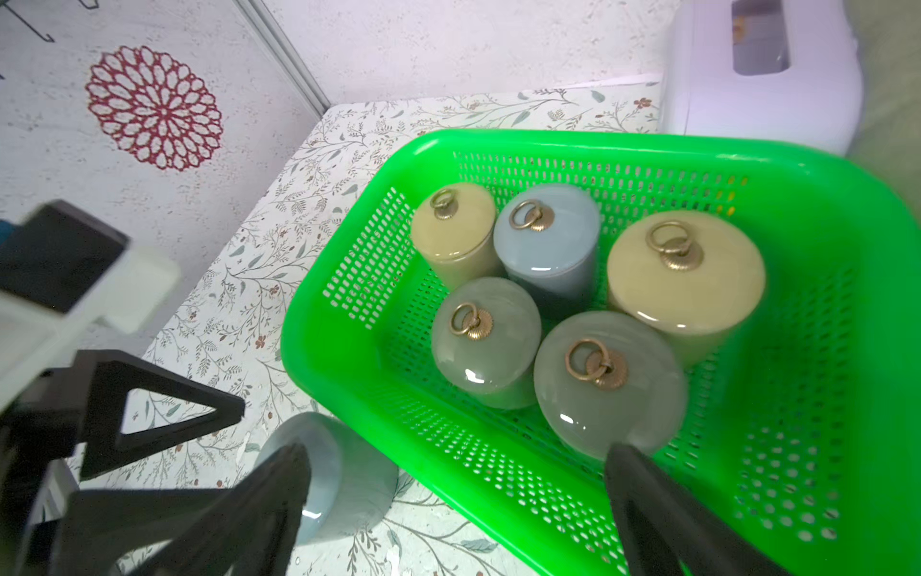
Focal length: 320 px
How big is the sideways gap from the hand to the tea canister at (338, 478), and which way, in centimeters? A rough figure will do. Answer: 8 cm to the left
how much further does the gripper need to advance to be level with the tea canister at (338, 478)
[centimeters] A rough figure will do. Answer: 8 cm
